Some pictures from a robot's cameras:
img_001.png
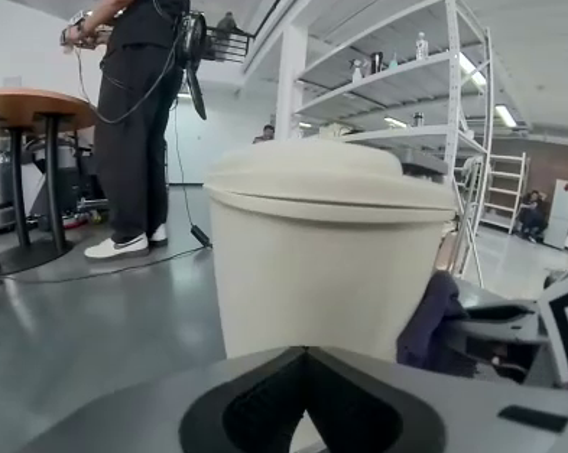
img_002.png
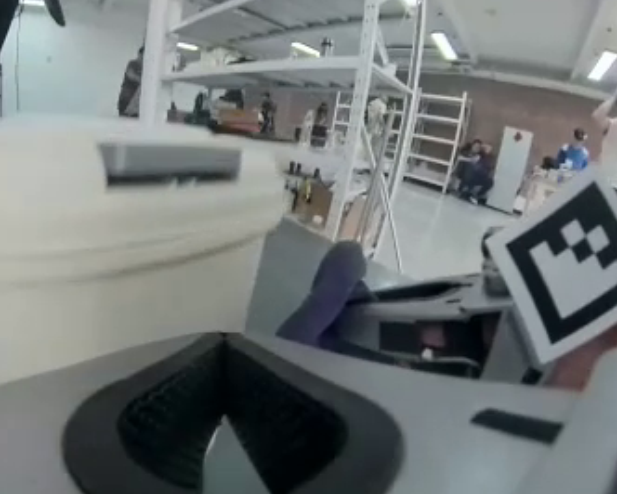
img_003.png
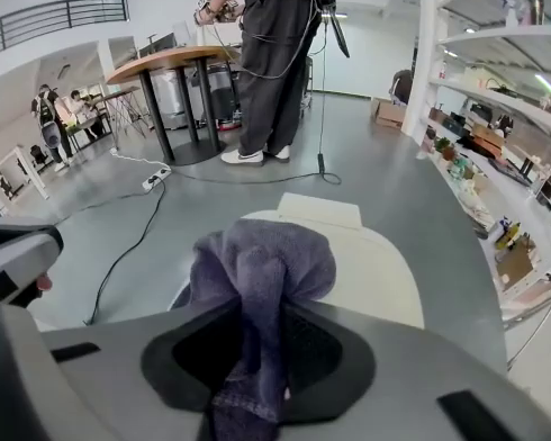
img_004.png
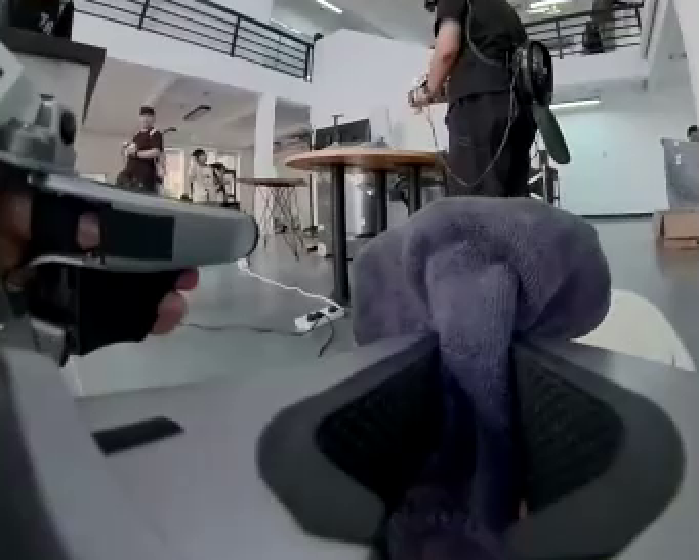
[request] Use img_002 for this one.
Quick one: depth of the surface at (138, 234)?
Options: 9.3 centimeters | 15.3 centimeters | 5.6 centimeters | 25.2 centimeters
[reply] 9.3 centimeters
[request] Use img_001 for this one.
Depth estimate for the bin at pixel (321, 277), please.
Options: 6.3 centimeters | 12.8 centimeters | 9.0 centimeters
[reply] 12.8 centimeters
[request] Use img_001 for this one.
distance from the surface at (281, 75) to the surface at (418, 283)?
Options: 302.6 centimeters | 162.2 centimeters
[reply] 302.6 centimeters
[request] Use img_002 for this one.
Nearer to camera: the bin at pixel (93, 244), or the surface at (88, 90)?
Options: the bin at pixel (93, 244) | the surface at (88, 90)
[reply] the bin at pixel (93, 244)
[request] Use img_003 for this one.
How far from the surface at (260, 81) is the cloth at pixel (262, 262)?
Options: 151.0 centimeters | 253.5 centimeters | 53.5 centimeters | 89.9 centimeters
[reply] 89.9 centimeters
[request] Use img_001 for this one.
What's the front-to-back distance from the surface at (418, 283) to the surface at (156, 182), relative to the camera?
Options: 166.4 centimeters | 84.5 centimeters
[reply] 84.5 centimeters
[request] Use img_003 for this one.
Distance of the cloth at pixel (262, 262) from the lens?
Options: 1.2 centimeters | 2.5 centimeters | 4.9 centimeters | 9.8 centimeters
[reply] 9.8 centimeters
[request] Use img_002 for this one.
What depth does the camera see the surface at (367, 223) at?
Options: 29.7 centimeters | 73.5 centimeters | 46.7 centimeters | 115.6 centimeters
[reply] 115.6 centimeters
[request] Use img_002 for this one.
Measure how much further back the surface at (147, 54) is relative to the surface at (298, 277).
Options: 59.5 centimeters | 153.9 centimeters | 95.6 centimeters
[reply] 95.6 centimeters
